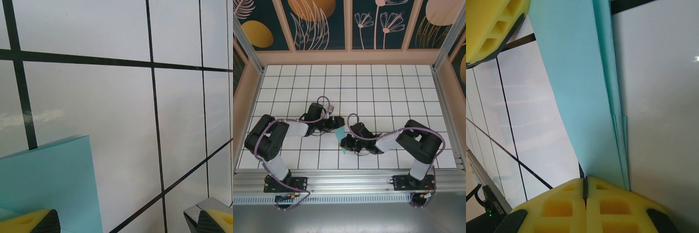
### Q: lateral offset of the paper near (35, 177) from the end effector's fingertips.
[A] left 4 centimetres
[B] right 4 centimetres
A

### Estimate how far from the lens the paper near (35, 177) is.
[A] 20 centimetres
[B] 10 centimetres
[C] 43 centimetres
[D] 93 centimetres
B

